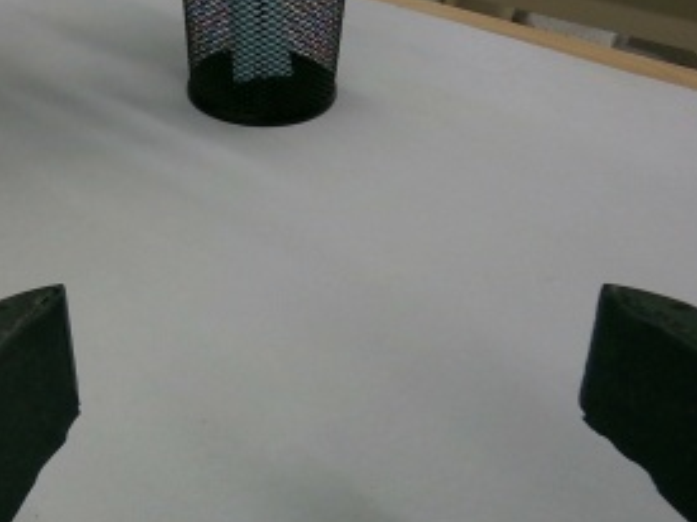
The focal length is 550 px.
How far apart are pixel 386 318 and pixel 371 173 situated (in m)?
0.09

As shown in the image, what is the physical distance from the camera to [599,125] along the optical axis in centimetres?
31.7

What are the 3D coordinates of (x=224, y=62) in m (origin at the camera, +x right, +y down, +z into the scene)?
(-0.060, -0.096, 0.262)

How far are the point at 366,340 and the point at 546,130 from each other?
18.2cm

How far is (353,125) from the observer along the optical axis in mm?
292

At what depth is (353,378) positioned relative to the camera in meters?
0.17

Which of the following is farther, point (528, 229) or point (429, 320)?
point (528, 229)

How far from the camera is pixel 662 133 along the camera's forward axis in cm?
31.7

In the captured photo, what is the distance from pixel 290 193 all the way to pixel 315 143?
46 millimetres

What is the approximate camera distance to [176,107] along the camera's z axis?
28.7 centimetres

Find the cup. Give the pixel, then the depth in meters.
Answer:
(267, 44), 0.256 meters

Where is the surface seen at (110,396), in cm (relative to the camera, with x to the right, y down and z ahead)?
(-7.2, 4.1, 15.8)

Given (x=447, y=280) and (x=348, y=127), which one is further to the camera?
(x=348, y=127)

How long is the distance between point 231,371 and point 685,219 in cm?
20.9

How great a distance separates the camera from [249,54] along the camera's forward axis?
0.846ft

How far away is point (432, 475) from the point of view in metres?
0.15

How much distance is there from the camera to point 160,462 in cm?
14.6

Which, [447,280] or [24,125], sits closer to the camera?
[447,280]
